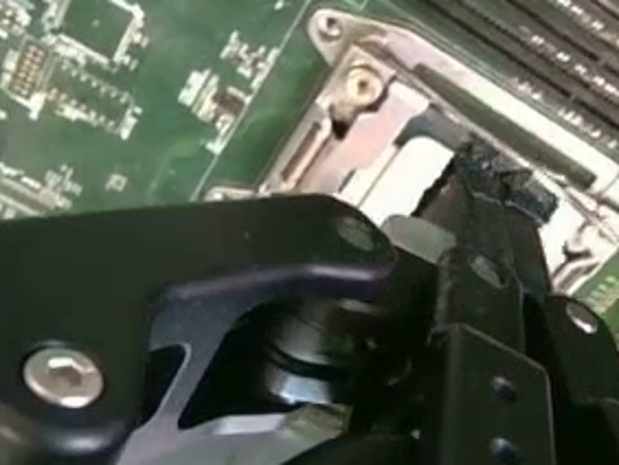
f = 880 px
What is the depth value of pixel (x=222, y=137)? Roughly is fine. Use a full sentence.
By my estimate, pixel (x=222, y=137) is 22 cm from the camera.

Which object has the greater depth, pixel (x=514, y=444) or pixel (x=260, y=378)? Use a full sentence.
Checking pixel (x=514, y=444) against pixel (x=260, y=378), the farther from the camera turns out to be pixel (x=260, y=378).

In this picture, how far from the camera is pixel (x=7, y=235)? Roughly is fine. Use a full sentence.
Pixel (x=7, y=235) has a depth from the camera of 8 cm.

Tell me the distance from the viewpoint to pixel (x=86, y=349). Roughly is fine. Use a full sentence.
Seen from the camera, pixel (x=86, y=349) lies at a depth of 8 cm.

Estimate the distance between the camera and pixel (x=593, y=352). Roughly is fine. Use a full sentence.
Measured from the camera, pixel (x=593, y=352) is 11 cm away.

Guess how far pixel (x=420, y=314) is from the lens. Roughly is fine. Use a full sentence.
Pixel (x=420, y=314) appears at a camera distance of 11 cm.

How far is pixel (x=514, y=444) located from pixel (x=222, y=137)? Roughly is fine. Use a full sentence.
Pixel (x=514, y=444) and pixel (x=222, y=137) sit about 15 cm from each other.

